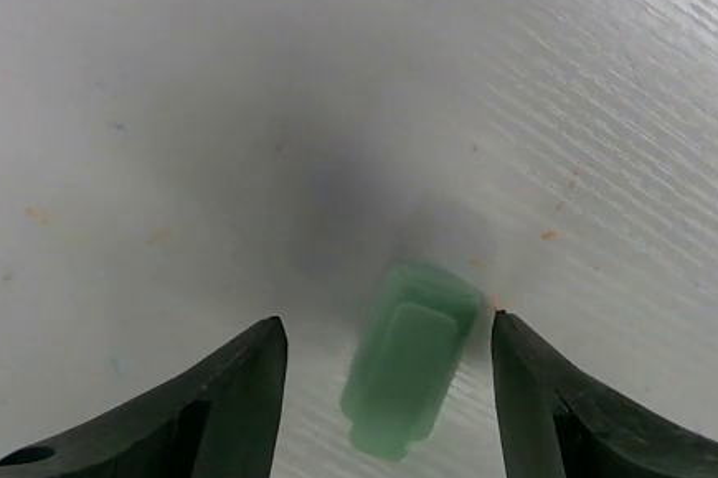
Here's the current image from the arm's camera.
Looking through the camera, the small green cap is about 159 mm away.
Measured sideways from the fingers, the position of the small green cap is 5 mm to the right.
